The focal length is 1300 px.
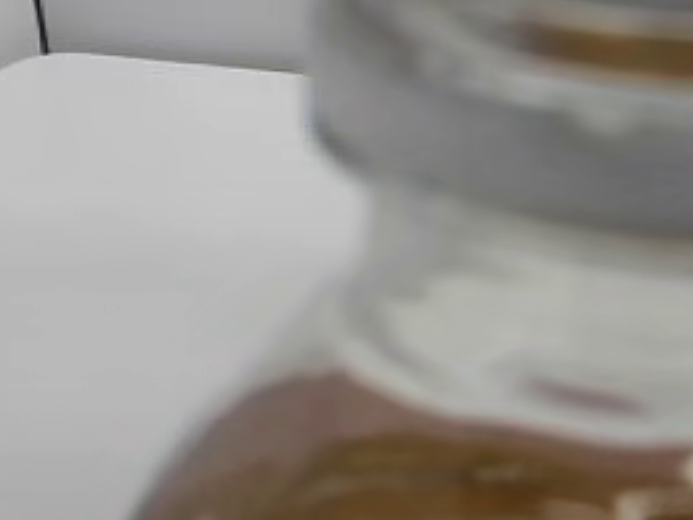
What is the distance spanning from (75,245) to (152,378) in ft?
0.372

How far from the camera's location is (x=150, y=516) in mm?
353

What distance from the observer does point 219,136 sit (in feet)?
2.059

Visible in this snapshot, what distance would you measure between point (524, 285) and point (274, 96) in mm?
258

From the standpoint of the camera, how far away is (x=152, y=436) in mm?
395

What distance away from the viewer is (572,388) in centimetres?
39.7

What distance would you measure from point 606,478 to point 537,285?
0.383 ft

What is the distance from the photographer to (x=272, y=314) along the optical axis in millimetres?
463

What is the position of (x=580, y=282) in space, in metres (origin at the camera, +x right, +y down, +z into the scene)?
(0.082, 0.008, 0.457)

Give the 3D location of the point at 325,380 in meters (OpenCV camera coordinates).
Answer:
(-0.007, 0.038, 0.408)

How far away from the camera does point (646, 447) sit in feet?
1.202

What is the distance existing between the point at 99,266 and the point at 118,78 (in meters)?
0.231

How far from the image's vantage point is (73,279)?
493mm

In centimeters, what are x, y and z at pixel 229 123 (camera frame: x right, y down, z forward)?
(-5.5, -6.5, 64.3)

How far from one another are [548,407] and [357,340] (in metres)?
0.073

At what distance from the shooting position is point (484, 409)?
38.7 centimetres

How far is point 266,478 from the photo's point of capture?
36.1 cm
